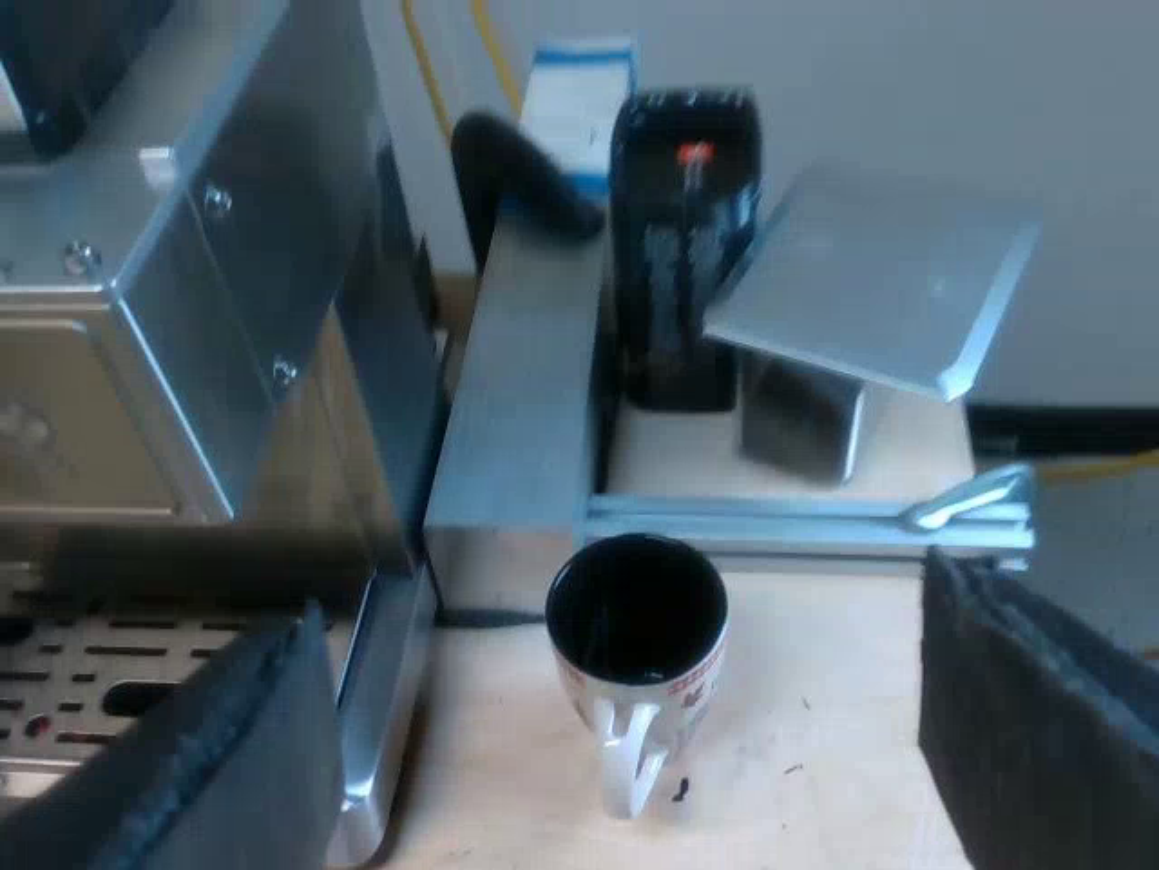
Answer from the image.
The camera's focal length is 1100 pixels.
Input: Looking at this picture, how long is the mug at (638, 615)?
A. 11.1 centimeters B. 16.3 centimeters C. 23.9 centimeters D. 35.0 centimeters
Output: A. 11.1 centimeters
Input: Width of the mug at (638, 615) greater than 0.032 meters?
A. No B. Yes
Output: B. Yes
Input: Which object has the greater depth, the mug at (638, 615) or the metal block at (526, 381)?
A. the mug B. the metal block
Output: B. the metal block
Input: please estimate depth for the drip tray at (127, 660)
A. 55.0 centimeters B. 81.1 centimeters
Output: A. 55.0 centimeters
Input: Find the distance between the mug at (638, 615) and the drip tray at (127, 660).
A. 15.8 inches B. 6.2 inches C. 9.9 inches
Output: C. 9.9 inches
